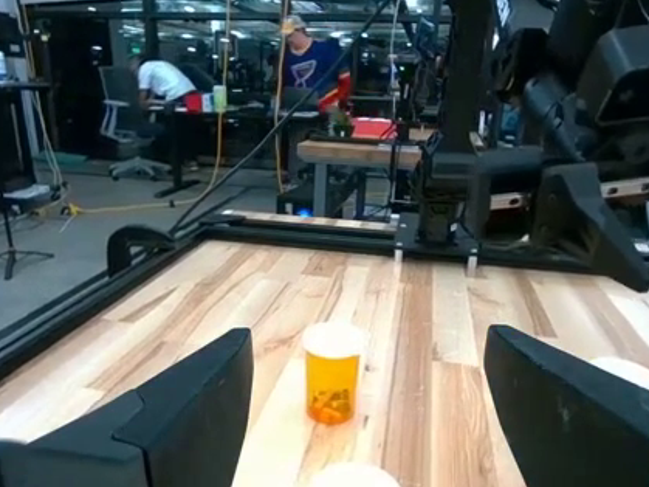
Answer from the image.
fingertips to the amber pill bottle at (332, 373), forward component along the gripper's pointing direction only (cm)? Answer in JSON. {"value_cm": 22.1}
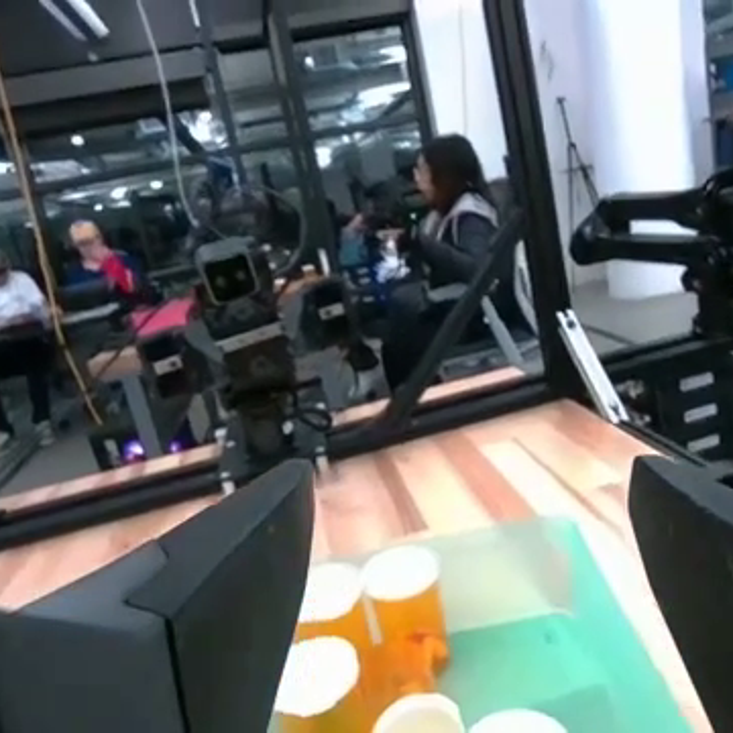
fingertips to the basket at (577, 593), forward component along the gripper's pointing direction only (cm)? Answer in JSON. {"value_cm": 25.0}
